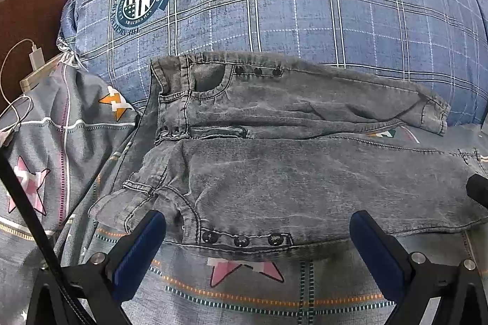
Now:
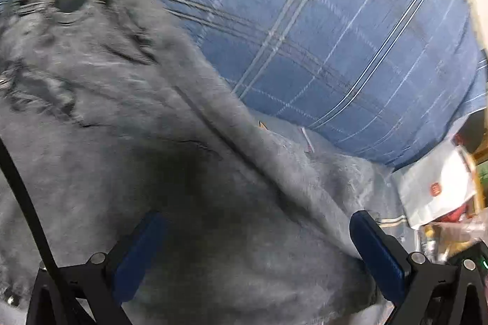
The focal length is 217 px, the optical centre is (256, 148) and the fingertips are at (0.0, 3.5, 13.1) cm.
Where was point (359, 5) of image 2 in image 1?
[370, 18]
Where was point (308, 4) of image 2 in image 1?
[344, 37]
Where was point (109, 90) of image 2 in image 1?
[266, 118]
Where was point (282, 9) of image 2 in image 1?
[334, 48]
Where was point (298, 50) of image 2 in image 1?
[357, 66]
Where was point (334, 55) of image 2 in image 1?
[379, 58]
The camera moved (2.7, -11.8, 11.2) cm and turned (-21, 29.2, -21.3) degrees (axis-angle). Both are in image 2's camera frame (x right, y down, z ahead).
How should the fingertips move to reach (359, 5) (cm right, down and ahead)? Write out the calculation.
Match in image 1: (370, 18)
Lens distortion: too large to triangulate
Estimated depth ≈ 20.1 cm
Right of the camera ≈ 12.7 cm
Down from the camera ≈ -17.7 cm
Offset = (right, down, depth) - fingertips = (12.7, -17.7, 20.1) - (0.0, 3.5, 13.1) = (12.7, -21.2, 7.0) cm
Would the fingertips close on that exact spot? no
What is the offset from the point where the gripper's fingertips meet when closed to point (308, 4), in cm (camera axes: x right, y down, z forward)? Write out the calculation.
Match in image 1: (344, 37)
Lens distortion: too large to triangulate
Estimated depth ≈ 19.6 cm
Right of the camera ≈ 5.7 cm
Down from the camera ≈ -15.9 cm
Offset = (right, down, depth) - fingertips = (5.7, -15.9, 19.6) - (0.0, 3.5, 13.1) = (5.7, -19.4, 6.5) cm
Would the fingertips close on that exact spot? no
